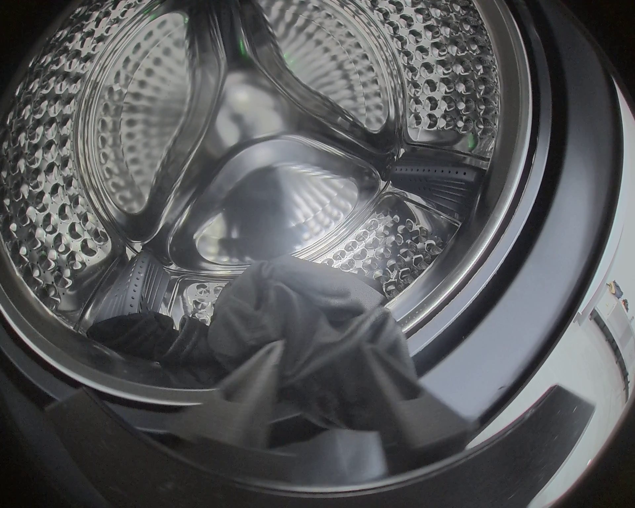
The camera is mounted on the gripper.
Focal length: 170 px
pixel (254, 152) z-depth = 19.6 cm
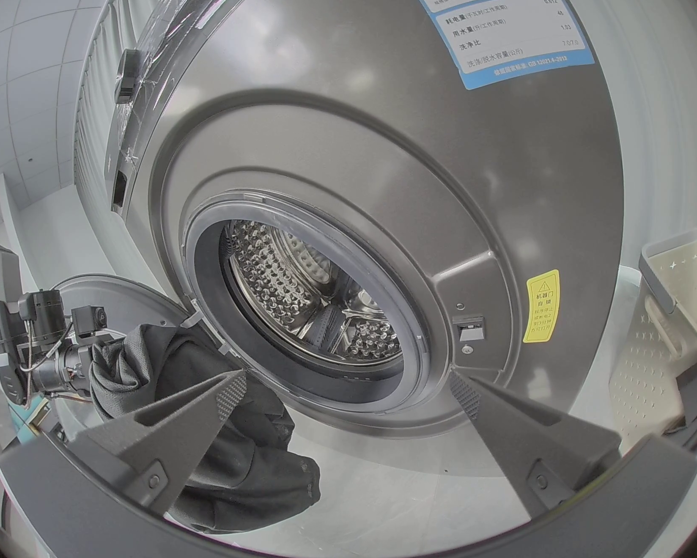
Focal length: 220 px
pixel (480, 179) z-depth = 8.6 cm
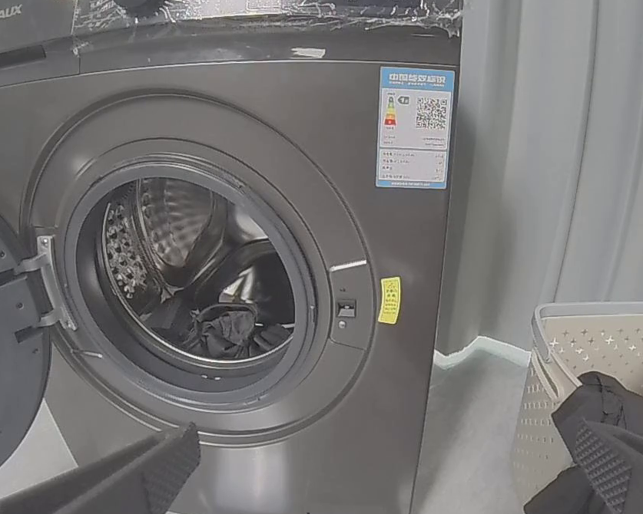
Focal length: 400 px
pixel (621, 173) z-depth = 81.7 cm
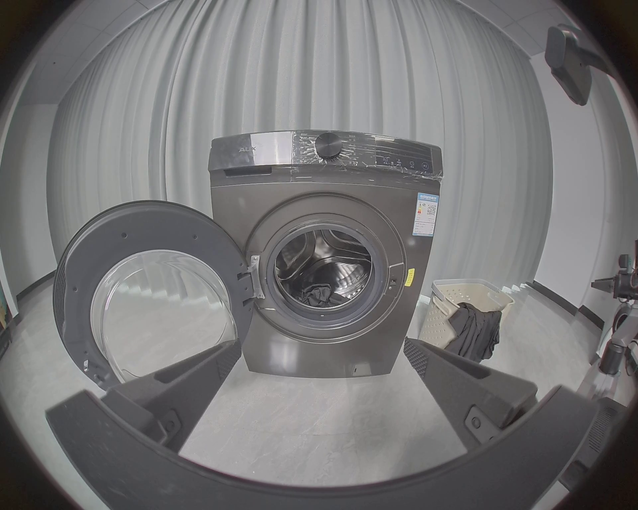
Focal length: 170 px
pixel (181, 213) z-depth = 26.4 cm
